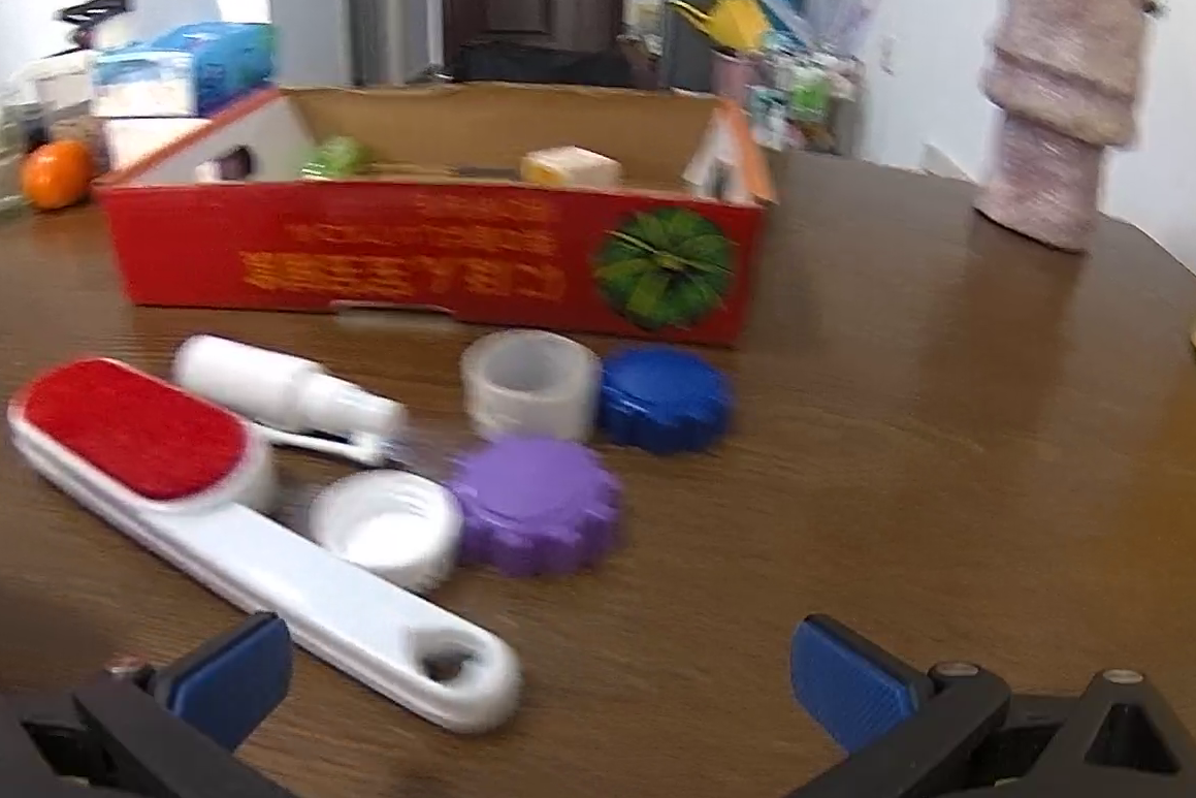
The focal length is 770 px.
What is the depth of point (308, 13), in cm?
274.3
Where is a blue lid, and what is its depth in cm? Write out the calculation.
Location: (667, 396)
Opposite edges: (600, 393), (733, 410)
Apparent size = √((733 - 600)² + (410 - 393)²) = 134 px
Physical size ≈ 5.0 cm
Depth = focal length × physical size / apparent size = 770 × 5.0 / 134 = 28.7 cm
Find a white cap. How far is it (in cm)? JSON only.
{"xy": [388, 525], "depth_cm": 22.5}
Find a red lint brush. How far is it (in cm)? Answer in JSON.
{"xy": [202, 500], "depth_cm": 21.8}
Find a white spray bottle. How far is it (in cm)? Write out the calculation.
Location: (280, 381)
Opposite edges: (276, 443), (300, 358)
Apparent size = √((300 - 276)² + (443 - 358)²) = 88 px
Physical size ≈ 3.2 cm
Depth = focal length × physical size / apparent size = 770 × 3.2 / 88 = 28.0 cm
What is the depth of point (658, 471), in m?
0.272
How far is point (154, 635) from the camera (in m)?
0.205
